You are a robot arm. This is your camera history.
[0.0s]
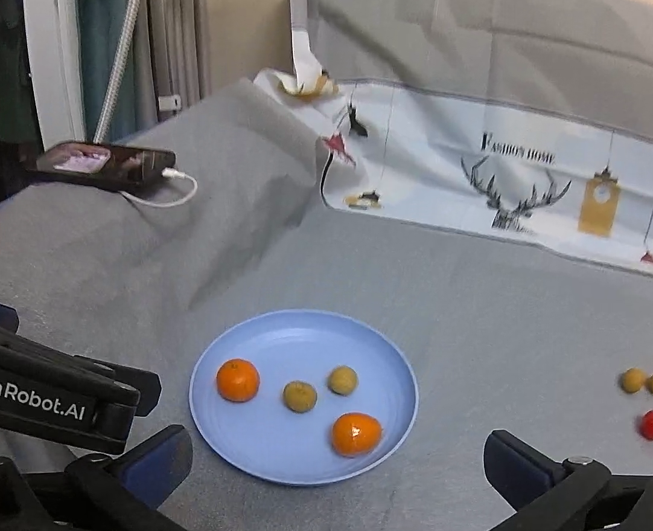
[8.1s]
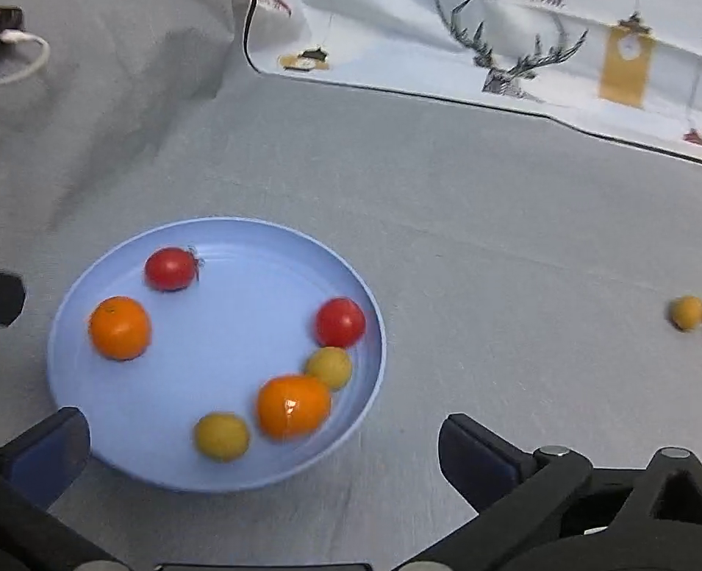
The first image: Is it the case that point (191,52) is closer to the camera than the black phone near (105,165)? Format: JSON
{"estimate": false}
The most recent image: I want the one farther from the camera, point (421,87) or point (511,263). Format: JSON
{"estimate": "point (421,87)"}
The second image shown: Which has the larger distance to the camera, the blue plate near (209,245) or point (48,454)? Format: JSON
{"estimate": "blue plate near (209,245)"}
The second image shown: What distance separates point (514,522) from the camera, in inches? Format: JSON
{"estimate_in": 2.8}
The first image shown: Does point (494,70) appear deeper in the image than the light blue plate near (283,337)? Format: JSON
{"estimate": true}
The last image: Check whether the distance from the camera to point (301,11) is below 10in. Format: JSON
{"estimate": false}
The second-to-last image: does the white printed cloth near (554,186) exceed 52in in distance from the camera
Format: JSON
{"estimate": false}
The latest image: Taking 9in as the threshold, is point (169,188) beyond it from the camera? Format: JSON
{"estimate": true}
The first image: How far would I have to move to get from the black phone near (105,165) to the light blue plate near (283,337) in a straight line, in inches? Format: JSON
{"estimate_in": 10.2}
